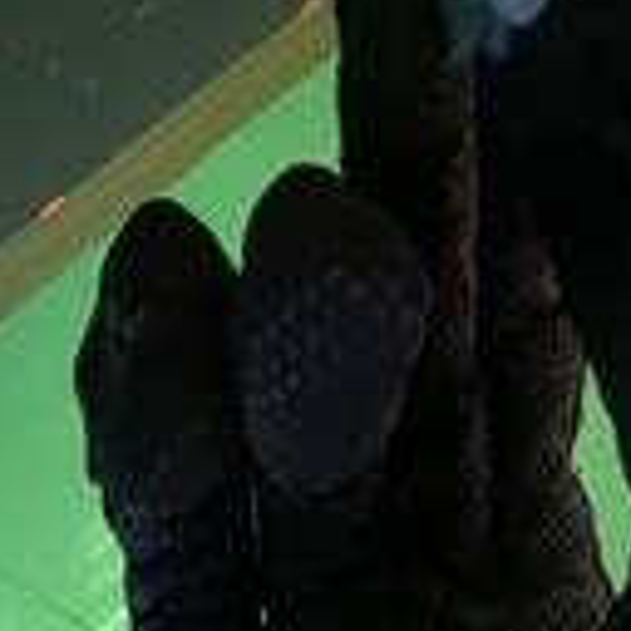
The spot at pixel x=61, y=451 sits 807 mm from the camera.
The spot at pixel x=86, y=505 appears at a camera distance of 813 mm.
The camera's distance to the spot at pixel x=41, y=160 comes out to 261 mm.
